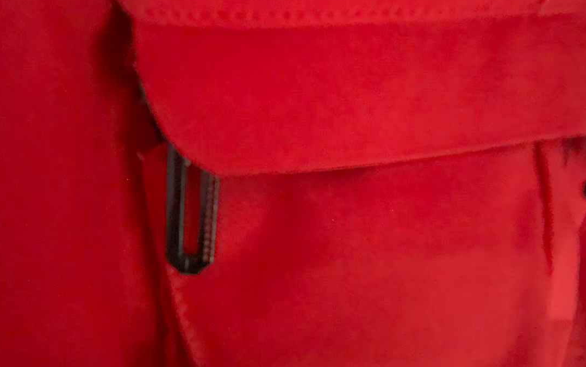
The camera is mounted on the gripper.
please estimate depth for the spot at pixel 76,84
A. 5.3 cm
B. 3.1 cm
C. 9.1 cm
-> A.
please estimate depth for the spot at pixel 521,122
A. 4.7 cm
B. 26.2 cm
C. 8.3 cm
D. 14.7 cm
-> C.
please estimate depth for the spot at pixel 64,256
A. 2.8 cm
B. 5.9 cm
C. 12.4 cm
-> B.
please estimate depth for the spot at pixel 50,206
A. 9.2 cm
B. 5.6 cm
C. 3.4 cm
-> B.
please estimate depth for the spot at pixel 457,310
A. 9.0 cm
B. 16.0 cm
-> A.
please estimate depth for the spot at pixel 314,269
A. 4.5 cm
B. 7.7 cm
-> B.
